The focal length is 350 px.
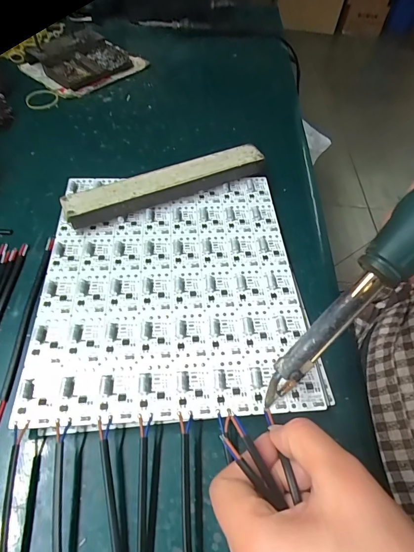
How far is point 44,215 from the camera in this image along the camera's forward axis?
1.137ft

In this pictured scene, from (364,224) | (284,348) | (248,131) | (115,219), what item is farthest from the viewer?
(364,224)

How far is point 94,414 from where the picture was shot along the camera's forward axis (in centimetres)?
22.5

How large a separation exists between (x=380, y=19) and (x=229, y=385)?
8.462 feet

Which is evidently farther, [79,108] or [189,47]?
[189,47]

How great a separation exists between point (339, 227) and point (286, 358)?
123.6cm

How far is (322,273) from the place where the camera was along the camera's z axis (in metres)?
0.32

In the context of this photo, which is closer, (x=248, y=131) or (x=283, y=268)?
(x=283, y=268)

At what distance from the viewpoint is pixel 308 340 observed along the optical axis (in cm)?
21.2

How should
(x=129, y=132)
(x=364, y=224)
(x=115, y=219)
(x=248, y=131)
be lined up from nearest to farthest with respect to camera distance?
1. (x=115, y=219)
2. (x=129, y=132)
3. (x=248, y=131)
4. (x=364, y=224)

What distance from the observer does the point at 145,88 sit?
50.6 centimetres

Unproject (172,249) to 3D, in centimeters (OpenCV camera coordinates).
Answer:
(-3.1, -2.4, 30.9)

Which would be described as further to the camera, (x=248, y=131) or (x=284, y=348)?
(x=248, y=131)

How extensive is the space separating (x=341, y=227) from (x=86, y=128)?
3.678ft

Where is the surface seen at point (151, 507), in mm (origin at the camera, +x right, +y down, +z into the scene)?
(-34, 140, 210)

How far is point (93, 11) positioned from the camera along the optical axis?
616 millimetres

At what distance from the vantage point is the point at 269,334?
265 mm

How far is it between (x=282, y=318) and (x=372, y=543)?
5.97 inches

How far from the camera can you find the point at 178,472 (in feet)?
0.73

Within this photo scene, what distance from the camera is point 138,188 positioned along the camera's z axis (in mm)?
318

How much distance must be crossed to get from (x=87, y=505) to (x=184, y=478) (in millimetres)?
59

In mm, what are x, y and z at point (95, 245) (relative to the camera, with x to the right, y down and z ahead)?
(-99, -27, 308)

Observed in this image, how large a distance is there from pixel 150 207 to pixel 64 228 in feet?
0.26
